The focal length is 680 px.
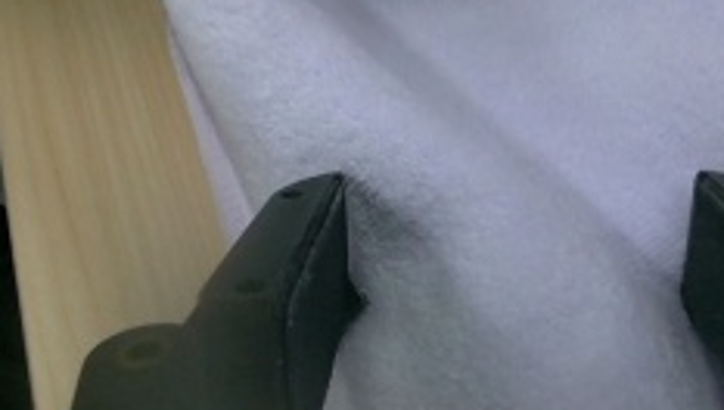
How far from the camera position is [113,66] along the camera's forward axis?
0.192 m

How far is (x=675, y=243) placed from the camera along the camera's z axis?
90 millimetres

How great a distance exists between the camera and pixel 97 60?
0.639 feet

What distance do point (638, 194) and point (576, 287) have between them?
2.0 centimetres

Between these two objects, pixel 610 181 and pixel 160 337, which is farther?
pixel 610 181

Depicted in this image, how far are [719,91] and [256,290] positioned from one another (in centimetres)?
7.6

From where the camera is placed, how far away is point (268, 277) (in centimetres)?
7.4

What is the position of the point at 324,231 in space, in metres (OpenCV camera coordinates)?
(-0.004, 0.003, 0.086)

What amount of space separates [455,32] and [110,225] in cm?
9.1

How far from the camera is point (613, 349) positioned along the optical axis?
0.081 meters

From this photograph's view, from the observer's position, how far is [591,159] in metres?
0.099

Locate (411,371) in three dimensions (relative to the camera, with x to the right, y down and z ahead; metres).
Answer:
(0.007, 0.022, 0.088)

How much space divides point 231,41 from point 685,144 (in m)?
0.079

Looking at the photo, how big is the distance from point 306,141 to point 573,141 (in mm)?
42

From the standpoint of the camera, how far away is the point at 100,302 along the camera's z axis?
0.155 metres

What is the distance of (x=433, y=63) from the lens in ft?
0.409

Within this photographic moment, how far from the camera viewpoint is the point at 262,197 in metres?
0.112

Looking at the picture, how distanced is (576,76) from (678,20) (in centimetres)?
2.1

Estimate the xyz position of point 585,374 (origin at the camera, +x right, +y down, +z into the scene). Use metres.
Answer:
(0.028, 0.021, 0.080)

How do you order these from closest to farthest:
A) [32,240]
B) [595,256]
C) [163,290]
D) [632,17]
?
[595,256] → [632,17] → [163,290] → [32,240]

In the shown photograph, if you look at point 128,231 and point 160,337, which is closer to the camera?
point 160,337

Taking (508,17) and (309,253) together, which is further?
(508,17)

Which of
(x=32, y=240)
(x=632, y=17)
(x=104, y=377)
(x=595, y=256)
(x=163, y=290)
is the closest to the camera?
(x=104, y=377)
